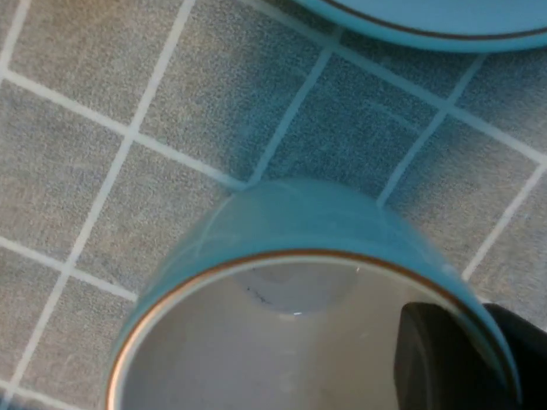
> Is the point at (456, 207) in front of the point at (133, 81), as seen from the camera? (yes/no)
no
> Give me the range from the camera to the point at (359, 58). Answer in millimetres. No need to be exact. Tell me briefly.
Maybe 151 mm.
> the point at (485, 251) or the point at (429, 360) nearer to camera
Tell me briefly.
Going with the point at (429, 360).
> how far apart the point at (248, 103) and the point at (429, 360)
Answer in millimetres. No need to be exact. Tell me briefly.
88 mm
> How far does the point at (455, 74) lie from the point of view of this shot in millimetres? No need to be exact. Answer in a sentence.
The depth is 156 mm.
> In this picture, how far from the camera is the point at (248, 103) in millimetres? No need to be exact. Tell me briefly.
152 mm or so.
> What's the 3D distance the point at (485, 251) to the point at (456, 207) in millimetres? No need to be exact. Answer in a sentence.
The distance is about 19 mm.
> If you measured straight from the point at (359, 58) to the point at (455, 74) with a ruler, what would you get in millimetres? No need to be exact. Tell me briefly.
Roughly 28 mm in a straight line.
